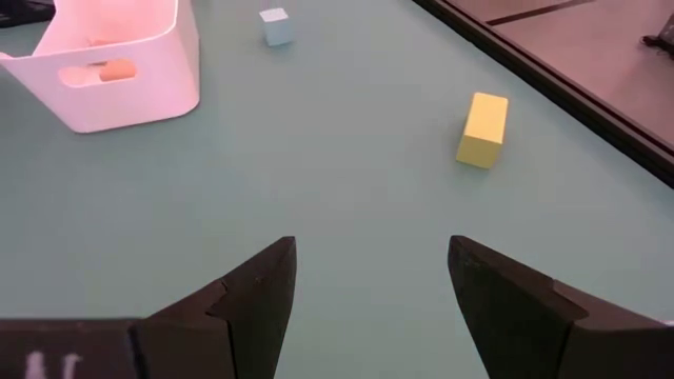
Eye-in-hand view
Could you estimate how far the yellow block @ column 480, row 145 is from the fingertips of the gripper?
~19.9 centimeters
